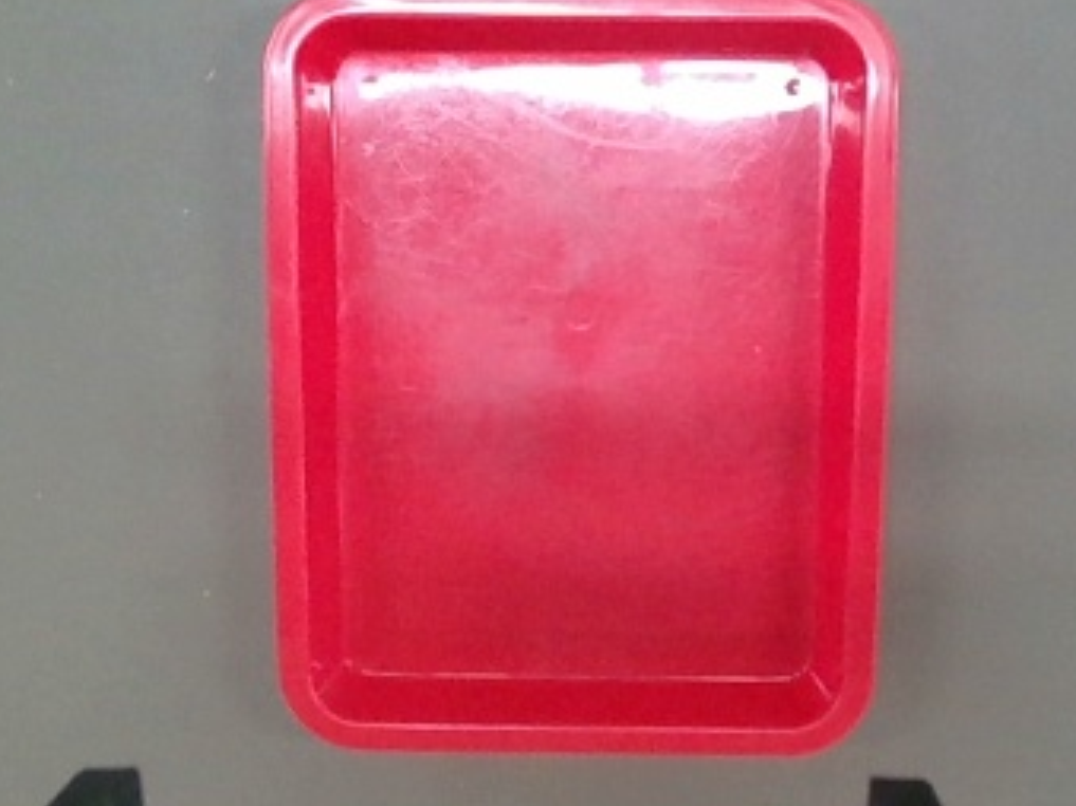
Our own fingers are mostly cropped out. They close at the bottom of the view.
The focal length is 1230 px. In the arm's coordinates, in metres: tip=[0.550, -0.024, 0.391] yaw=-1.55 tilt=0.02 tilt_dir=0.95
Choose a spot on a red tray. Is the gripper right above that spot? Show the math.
Red tray: pixel (579, 223)
Going straight down, the gripper lands at: (583, 400)
Offset right in the image: about 0.000 m
Offset up in the image: about 0.080 m
Image right, in the arm's axes = (cos(yaw), sin(yaw)) = (cos(-1.55), sin(-1.55)) = (0.021, -1.000)
Image up, in the arm's axes = (-sin(yaw), cos(yaw)) = (1.000, 0.021)
Move = offset right * image right + offset up * image up = 0.000 * (0.021, -1.000) + 0.080 * (1.000, 0.021) = (0.080, 0.002) m
New position = tip + move = (0.550, -0.024) + (0.080, 0.002) = (0.630, -0.022) m
Length of the move = sqrt(0.080^2 + 0.002^2) = 0.080 m
Lined up (within 0.02 m)? 0.080 >= 0.02, so no
